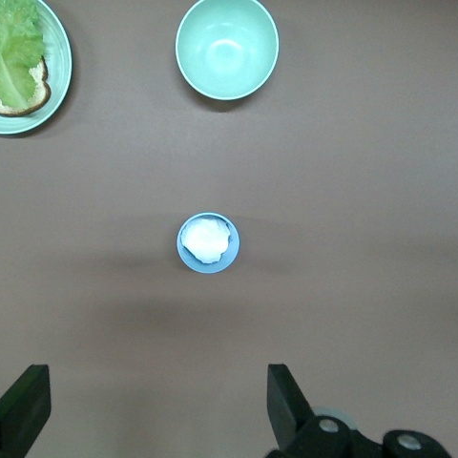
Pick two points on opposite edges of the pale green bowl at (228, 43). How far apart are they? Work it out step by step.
Actual size ≈ 13.6 cm
Edges: (176, 50), (278, 50)
Size in pixels = 278 - 176 = 102 px
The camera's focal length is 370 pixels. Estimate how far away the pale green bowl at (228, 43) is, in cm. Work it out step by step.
Depth = focal length · actual size / size in pixels = 370 · 13.6 / 102 = 49.3 cm
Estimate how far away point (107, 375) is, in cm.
61.0
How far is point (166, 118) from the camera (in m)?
0.548
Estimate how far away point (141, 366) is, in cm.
60.8
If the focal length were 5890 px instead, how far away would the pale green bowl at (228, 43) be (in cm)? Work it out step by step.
Depth = focal length · actual size / size in pixels = 5890 · 13.6 / 102 = 785.3 cm
